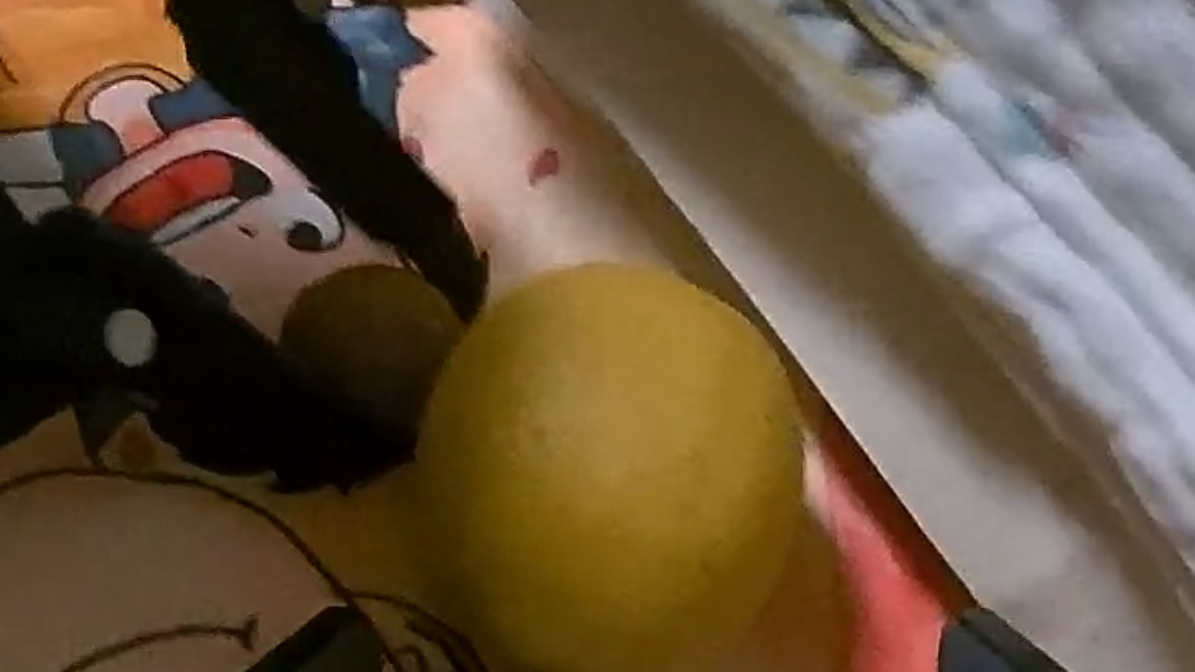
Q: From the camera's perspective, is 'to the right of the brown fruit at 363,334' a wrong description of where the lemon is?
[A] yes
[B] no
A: B
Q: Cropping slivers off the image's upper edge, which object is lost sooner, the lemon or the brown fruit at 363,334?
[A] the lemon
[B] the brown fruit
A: B
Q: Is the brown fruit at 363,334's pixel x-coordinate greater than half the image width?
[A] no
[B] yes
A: A
